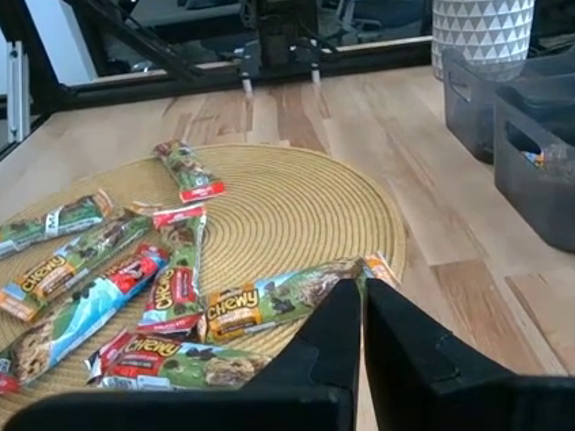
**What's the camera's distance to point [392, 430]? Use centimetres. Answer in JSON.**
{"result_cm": 7.4}

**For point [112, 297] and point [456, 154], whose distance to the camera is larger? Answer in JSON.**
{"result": "point [456, 154]"}

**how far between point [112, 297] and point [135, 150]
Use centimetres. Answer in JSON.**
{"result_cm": 29.2}

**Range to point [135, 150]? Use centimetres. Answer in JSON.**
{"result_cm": 54.8}

